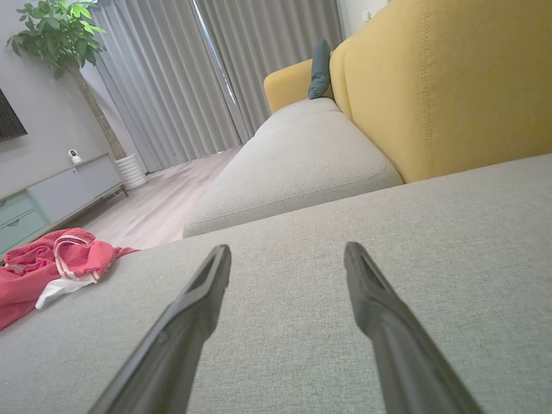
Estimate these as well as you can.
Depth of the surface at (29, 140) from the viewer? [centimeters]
266 cm.
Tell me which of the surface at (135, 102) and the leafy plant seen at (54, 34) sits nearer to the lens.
The leafy plant seen at (54, 34).
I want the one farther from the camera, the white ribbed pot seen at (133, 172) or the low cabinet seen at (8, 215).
The white ribbed pot.
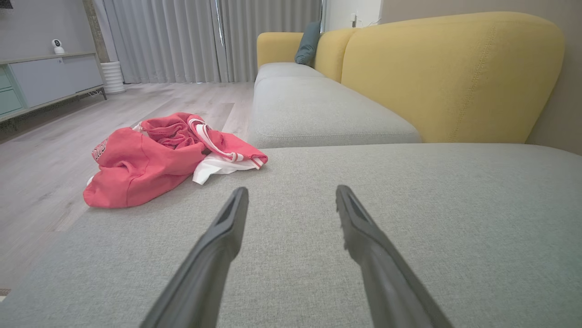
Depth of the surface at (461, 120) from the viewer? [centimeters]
65 cm.
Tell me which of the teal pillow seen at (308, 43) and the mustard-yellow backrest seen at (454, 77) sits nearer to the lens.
The mustard-yellow backrest.
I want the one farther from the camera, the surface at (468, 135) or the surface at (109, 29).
The surface at (109, 29).
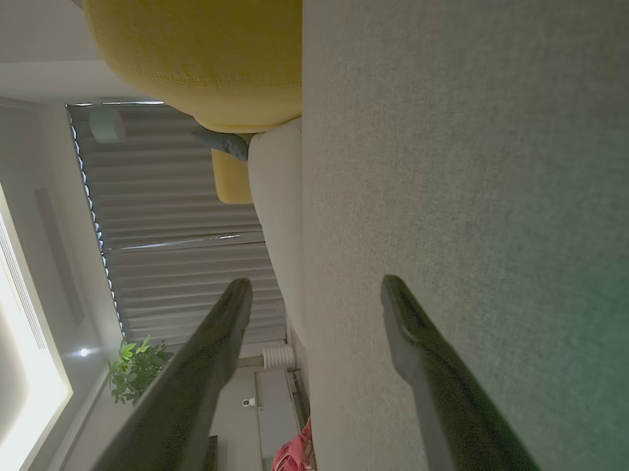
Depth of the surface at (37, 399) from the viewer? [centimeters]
272 cm.
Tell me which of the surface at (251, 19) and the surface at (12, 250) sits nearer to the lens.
The surface at (251, 19).
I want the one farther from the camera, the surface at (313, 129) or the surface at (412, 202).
The surface at (313, 129).
